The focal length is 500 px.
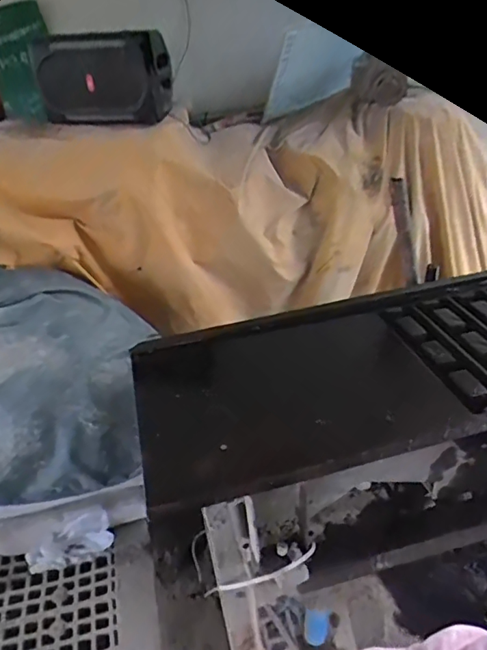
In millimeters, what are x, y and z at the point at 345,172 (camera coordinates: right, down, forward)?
(338, -505, 1659)

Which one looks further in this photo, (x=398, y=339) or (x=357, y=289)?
(x=357, y=289)

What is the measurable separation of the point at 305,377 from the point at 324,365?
0.061 m

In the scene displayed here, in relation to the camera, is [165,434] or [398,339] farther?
[398,339]

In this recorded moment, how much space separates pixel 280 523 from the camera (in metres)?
0.967

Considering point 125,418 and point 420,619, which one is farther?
point 420,619

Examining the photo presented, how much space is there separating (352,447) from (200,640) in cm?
76.7

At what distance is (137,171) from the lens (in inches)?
56.56

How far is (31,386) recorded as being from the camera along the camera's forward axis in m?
1.201

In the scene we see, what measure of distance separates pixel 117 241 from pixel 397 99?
97.8 cm

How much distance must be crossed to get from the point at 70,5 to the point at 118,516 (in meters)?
1.683

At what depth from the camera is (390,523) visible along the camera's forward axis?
4.893 ft

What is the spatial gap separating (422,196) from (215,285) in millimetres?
780

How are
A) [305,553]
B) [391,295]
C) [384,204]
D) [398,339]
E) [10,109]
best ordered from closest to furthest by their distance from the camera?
[305,553] < [398,339] < [391,295] < [384,204] < [10,109]

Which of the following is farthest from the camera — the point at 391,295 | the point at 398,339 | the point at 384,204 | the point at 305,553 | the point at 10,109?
the point at 10,109

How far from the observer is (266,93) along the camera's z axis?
177.7 centimetres

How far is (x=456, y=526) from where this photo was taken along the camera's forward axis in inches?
55.74

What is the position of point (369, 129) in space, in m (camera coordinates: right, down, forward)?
(0.410, -0.634, 1.629)

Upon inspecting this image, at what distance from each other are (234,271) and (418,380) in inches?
30.10

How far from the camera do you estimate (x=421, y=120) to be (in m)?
1.520

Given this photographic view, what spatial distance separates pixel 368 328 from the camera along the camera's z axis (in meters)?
1.232

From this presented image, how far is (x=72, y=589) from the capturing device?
1444 mm

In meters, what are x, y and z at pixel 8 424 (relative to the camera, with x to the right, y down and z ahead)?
(-0.562, 0.238, 1.202)
